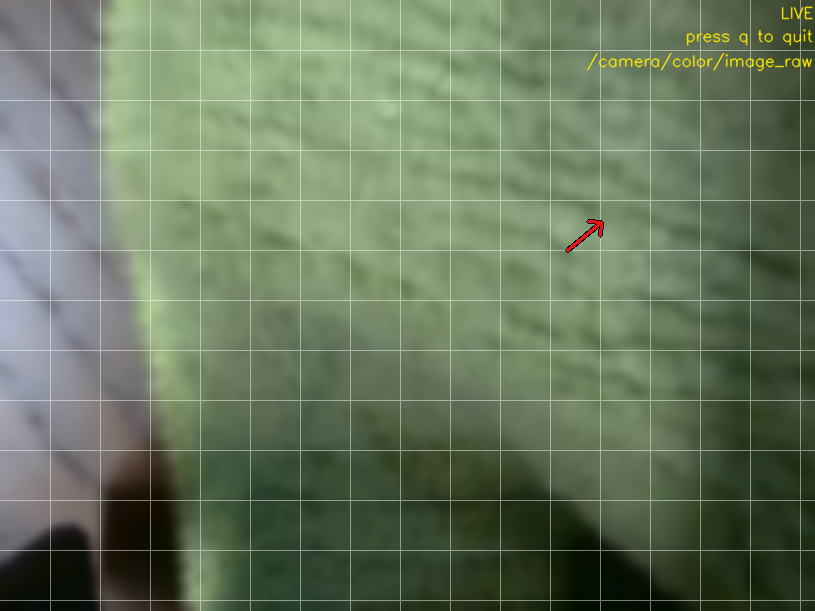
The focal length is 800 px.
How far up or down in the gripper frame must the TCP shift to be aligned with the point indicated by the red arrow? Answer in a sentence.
Moving 1.8 inches up aligns it.
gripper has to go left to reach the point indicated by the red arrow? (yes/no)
no
